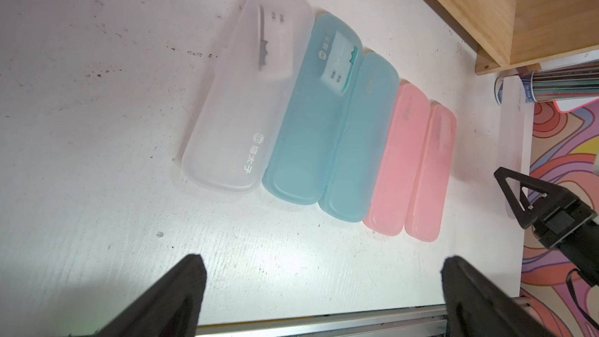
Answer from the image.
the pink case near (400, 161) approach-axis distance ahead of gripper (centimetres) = 25
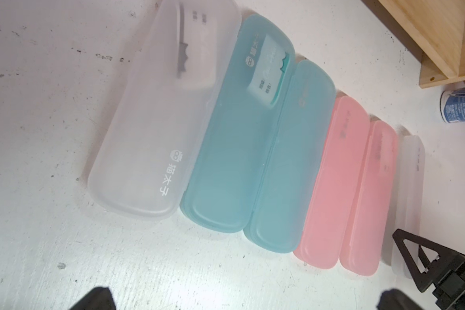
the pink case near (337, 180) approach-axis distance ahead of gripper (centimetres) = 25
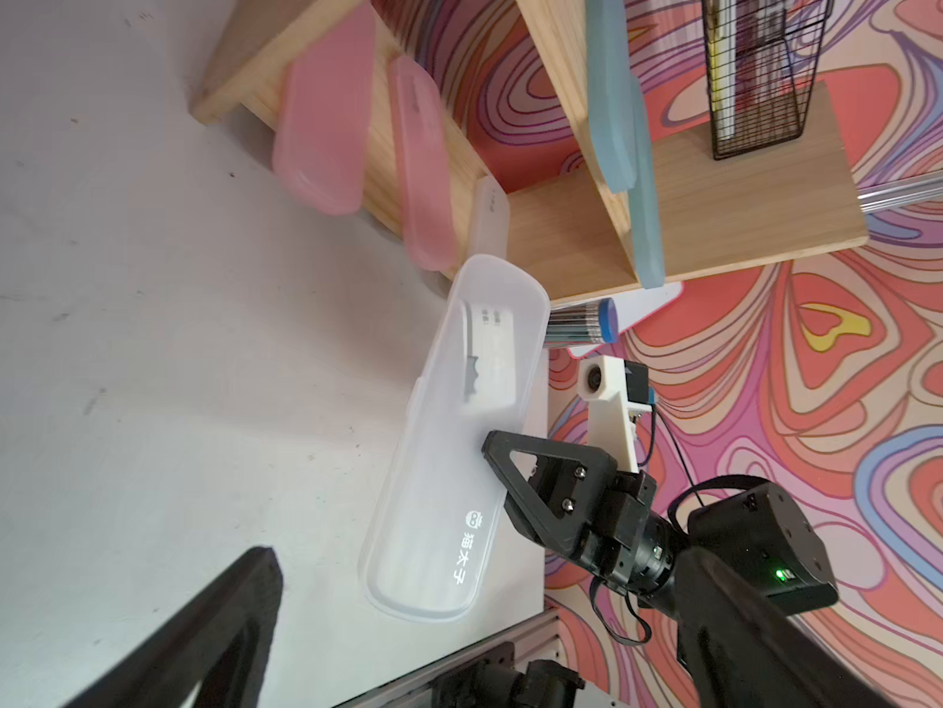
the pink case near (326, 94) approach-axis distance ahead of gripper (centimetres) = 32
